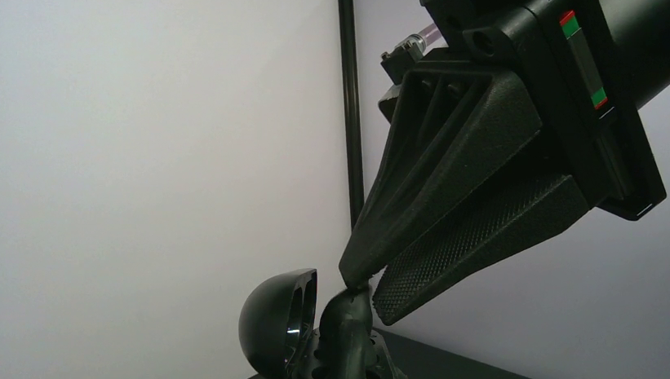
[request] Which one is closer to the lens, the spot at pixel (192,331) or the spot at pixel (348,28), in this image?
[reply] The spot at pixel (192,331).
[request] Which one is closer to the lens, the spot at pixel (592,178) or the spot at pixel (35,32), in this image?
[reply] The spot at pixel (592,178).
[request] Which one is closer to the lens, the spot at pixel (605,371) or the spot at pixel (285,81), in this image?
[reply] The spot at pixel (605,371).
